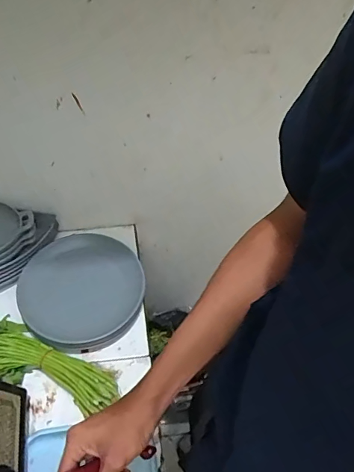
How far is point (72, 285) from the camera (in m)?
0.746
